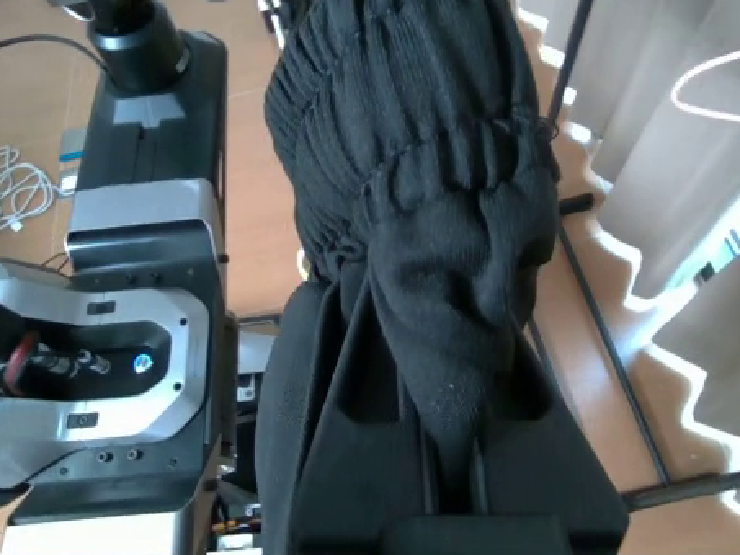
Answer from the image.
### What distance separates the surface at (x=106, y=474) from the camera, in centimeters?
I'd estimate 45.2 cm.

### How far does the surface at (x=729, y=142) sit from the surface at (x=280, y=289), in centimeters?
I'd say 106.6 cm.

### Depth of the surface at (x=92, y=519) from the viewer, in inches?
The depth is 16.2 in.

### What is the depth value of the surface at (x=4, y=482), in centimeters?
44.1 cm.

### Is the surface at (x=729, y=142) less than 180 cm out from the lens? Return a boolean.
true

